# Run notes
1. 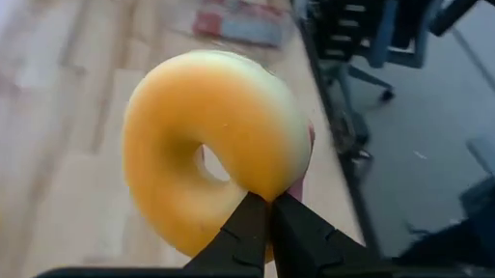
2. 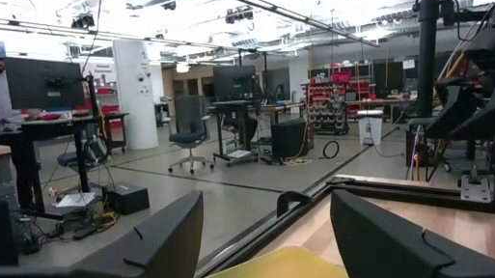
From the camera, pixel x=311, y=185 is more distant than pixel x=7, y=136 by 1180 millimeters.
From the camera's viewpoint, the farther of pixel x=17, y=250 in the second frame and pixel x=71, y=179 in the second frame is pixel x=71, y=179 in the second frame.
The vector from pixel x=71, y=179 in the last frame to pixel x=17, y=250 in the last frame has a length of 1605 millimeters.
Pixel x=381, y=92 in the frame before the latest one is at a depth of 1634 millimeters.
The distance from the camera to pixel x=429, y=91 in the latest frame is 1072 millimeters.
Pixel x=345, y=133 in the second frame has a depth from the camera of 6406 millimeters.
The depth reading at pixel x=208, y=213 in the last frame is 3153 millimeters.
